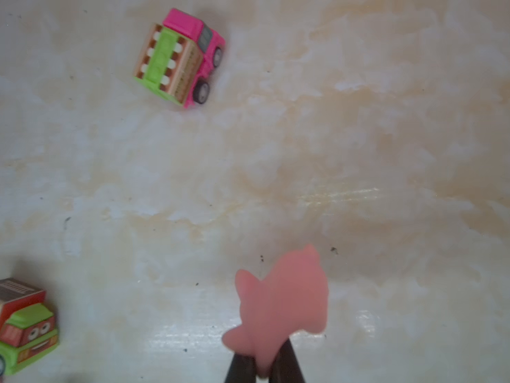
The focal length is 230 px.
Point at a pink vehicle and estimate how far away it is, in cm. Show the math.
Pixel: (181, 51)
Edges: (163, 97), (199, 19)
Apparent span = sqrt((199 - 163)**2 + (97 - 19)**2) = 86 px
Real span ~ 4.3 cm
Depth = focal length * real span / apparent span = 230 * 4.3 / 86 = 11.5 cm
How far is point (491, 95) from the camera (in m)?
0.137
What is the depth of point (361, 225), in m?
0.143
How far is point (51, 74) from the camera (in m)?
0.158
